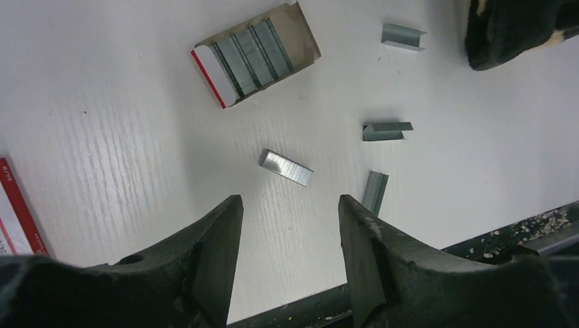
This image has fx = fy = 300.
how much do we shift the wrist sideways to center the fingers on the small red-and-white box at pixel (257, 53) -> Left: 21 mm
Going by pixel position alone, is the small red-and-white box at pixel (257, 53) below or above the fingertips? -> Above
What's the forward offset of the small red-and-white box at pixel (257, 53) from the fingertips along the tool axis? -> 93 mm
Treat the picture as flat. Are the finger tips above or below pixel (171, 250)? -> Above
